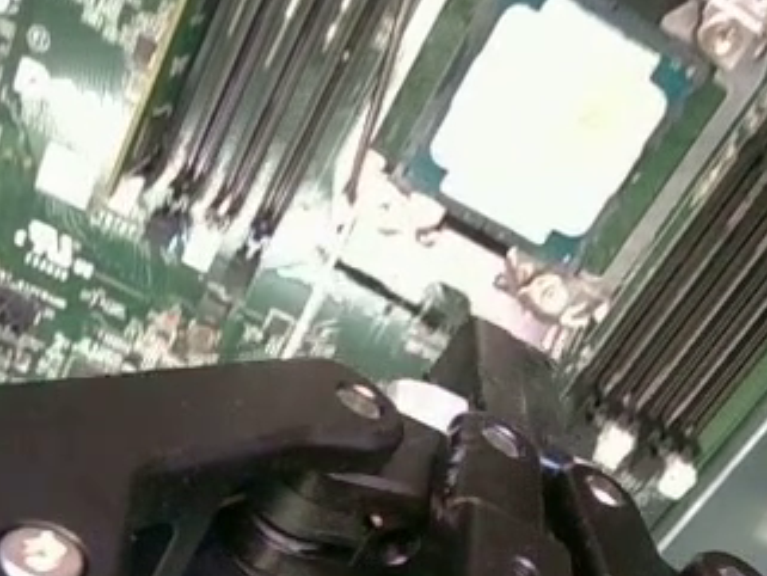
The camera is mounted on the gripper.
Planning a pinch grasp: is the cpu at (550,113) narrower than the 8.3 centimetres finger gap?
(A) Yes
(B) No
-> (A) Yes
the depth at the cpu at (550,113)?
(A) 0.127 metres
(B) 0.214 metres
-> (B) 0.214 metres
